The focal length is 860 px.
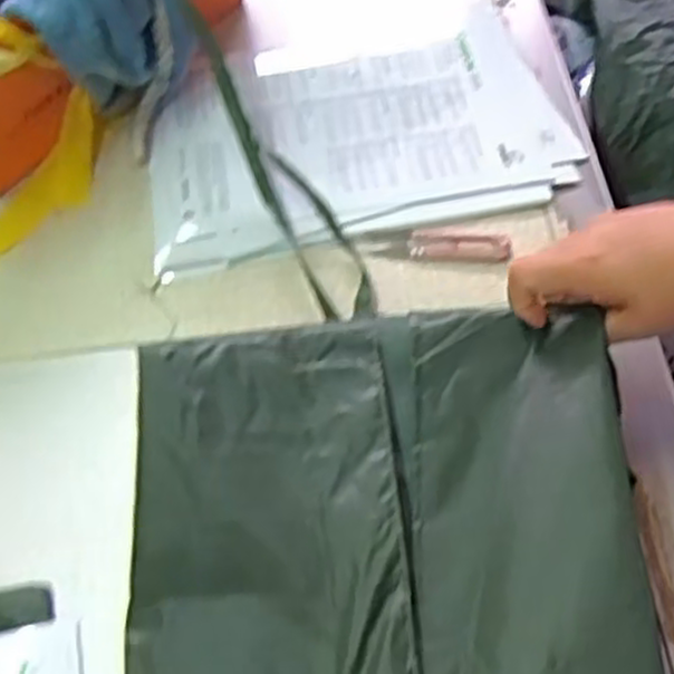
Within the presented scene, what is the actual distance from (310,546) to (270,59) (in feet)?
1.893

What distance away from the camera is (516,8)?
31.56 inches

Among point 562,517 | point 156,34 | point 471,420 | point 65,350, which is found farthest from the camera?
point 156,34

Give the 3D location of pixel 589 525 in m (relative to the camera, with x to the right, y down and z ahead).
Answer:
(0.120, 0.089, 0.401)

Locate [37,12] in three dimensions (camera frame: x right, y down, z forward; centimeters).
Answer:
(-20.5, -22.1, 60.8)

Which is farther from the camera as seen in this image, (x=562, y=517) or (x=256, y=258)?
(x=256, y=258)

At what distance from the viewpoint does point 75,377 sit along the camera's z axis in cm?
57.8

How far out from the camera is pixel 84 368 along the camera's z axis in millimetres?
579

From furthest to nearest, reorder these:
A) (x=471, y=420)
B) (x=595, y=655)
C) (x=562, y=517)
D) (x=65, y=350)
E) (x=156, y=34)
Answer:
(x=156, y=34) > (x=65, y=350) > (x=471, y=420) > (x=562, y=517) > (x=595, y=655)

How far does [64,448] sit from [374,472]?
22.4 cm

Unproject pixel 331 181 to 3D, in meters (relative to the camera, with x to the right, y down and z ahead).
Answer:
(-0.004, -0.115, 0.649)

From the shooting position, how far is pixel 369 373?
18.55 inches

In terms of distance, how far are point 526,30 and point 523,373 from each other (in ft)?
1.414

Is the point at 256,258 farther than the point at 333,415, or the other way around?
the point at 256,258

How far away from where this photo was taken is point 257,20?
83.8cm

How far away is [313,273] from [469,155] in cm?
16.1

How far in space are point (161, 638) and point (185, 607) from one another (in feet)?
0.060

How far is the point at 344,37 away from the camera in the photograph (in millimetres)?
883

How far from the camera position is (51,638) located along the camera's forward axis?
46.7 cm

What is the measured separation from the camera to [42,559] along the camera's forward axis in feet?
1.631

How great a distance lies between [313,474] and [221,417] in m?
0.059

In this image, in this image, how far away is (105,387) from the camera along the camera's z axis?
56.9 cm

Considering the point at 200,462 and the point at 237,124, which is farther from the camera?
the point at 237,124
